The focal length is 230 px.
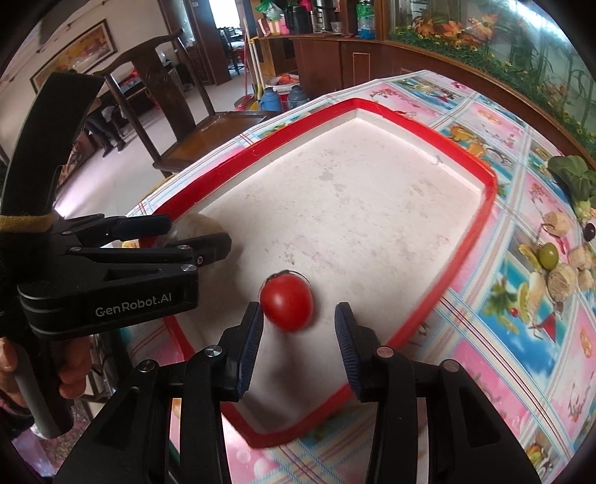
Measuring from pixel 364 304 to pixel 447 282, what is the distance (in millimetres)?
56

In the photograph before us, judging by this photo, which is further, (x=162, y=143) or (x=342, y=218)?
(x=162, y=143)

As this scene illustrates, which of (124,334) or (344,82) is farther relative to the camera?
(344,82)

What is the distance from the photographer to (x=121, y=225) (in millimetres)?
137

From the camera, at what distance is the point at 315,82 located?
126.0cm

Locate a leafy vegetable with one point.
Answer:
[573,178]

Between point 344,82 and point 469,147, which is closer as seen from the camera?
point 469,147

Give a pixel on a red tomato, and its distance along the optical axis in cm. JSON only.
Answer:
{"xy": [286, 303], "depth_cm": 12.3}

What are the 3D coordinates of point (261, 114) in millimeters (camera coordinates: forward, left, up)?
(825, 144, 554)

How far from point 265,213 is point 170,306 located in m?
0.125

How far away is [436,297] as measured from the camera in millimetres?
113

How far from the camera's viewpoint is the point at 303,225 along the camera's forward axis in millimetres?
181

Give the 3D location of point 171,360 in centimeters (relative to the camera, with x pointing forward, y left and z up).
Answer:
(13.8, 9.3, -8.4)

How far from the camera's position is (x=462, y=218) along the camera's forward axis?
16.5 cm

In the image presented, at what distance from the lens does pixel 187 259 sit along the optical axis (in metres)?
0.106

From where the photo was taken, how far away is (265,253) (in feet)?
0.563

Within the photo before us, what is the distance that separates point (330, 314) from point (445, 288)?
7.5cm

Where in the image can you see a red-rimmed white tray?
[480, 209]

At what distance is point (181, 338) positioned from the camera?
0.124 meters

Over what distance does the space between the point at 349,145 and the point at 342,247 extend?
5.18 inches
